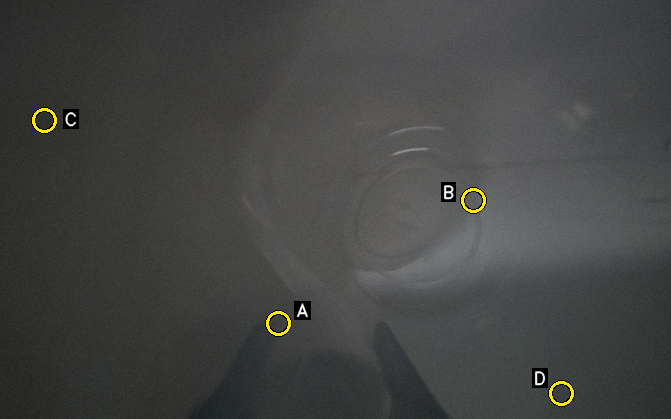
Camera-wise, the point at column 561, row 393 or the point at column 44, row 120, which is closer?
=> The point at column 44, row 120.
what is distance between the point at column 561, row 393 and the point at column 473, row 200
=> 0.111 metres.
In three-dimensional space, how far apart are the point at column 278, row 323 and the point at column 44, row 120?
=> 0.124 metres.
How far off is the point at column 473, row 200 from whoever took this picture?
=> 0.105 metres.
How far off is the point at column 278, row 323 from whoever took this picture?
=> 0.109 metres.
